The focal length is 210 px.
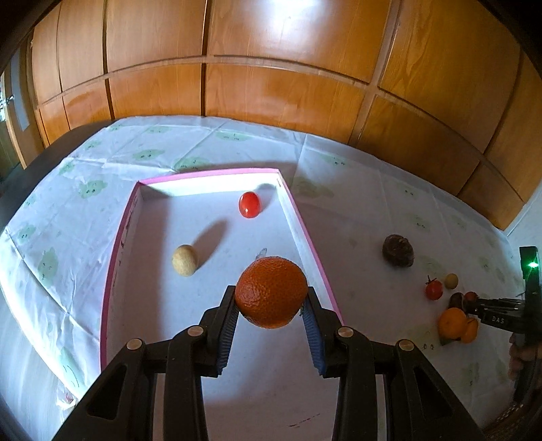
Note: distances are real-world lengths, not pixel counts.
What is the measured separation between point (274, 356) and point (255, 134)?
384 millimetres

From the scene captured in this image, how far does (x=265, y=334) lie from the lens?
159 mm

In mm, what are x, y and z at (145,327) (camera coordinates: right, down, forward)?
(-107, 79, 143)

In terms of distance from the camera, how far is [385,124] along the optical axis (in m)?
0.37

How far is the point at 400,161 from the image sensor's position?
0.42m

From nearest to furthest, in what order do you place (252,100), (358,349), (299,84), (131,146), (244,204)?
(358,349) → (244,204) → (131,146) → (299,84) → (252,100)

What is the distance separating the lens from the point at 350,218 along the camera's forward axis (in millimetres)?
267

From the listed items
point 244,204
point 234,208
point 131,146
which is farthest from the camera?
point 131,146

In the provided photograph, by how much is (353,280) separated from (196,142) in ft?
1.12

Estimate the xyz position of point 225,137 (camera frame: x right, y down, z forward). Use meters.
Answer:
(-0.084, -0.191, 0.363)

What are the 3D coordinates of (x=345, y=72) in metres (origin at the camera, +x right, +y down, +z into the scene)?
(0.158, -0.340, 0.312)

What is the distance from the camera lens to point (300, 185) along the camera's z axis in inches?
11.63

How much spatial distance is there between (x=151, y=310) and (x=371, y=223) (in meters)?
0.29

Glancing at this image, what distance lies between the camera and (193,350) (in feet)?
0.21

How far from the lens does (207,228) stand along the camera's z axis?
219 mm

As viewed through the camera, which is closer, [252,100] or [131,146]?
[131,146]

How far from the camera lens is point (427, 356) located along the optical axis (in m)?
0.15

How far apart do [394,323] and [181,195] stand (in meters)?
0.29

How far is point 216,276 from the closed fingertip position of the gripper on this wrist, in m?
0.07

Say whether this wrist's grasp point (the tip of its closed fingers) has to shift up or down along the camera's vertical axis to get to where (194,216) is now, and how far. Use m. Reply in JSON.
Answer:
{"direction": "up", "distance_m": 0.057}

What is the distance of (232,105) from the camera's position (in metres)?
0.42

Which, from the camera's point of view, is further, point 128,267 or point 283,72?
point 283,72

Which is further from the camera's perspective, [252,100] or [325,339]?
[252,100]

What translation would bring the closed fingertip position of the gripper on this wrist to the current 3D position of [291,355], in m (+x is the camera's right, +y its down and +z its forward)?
(0.019, 0.063, 0.020)

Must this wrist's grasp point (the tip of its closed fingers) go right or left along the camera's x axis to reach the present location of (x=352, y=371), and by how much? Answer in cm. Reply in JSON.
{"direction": "right", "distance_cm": 2.7}

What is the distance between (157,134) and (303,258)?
0.39 meters

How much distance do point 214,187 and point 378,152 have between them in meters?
0.41
